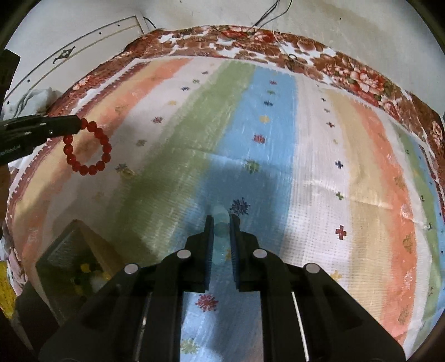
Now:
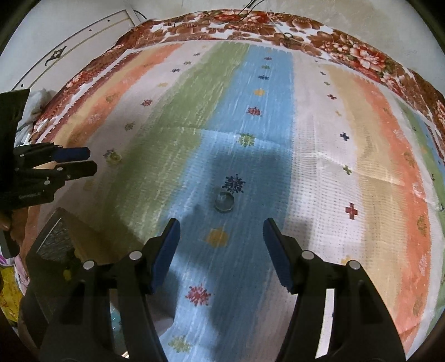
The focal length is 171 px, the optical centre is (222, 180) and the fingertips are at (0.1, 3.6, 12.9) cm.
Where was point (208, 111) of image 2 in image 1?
[217, 136]
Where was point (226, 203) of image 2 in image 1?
[233, 224]
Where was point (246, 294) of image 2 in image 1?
[249, 303]
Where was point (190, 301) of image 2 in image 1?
[199, 307]
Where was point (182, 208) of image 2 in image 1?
[194, 226]
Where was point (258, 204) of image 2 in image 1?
[261, 226]
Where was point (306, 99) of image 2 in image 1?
[307, 127]
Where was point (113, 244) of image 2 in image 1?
[125, 255]
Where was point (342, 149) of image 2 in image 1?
[336, 176]
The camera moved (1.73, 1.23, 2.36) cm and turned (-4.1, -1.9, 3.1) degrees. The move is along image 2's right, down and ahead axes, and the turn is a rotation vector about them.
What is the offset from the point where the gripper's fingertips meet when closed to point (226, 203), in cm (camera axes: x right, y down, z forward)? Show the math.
Match in image 1: (233, 224)
Lens distortion: small
With the camera's turn undone = (233, 224) rotated by (4.1, 1.9, -3.1) degrees = (241, 210)
Parallax in x = 241 − 226 = 15 px
Pixels from centre = 241 − 222 = 19 px
Depth = (focal length × move right − pixels from centre × move ahead) / parallax = (171 × 1.73 − 19 × 2.36) / 15 = (295.83 − 44.84) / 15 = 250.99 / 15 = 16.7 cm
Right of the camera = (x − centre x) × depth / focal length = (226 − 222) × 16.7 / 171 = 0.4 cm
Down from the camera = (y − centre y) × depth / focal length = (203 − 180) × 16.7 / 171 = 2.2 cm
Offset = (right, down, depth) − fingertips = (0.4, 2.2, 16.7) − (0.1, 3.6, 12.9) = (0.3, -1.4, 3.8) cm
If I closed now, would that point be between the fingertips? no
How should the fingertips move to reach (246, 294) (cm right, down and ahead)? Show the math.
Match in image 1: (249, 303)
Lens distortion: too large to triangulate
Depth ≈ 12.6 cm
Right of the camera ≈ 2.1 cm
Down from the camera ≈ 10.1 cm
Offset = (right, down, depth) − fingertips = (2.1, 10.1, 12.6) − (0.1, 3.6, 12.9) = (2.0, 6.5, -0.3) cm
If I closed now, would that point be between the fingertips? no
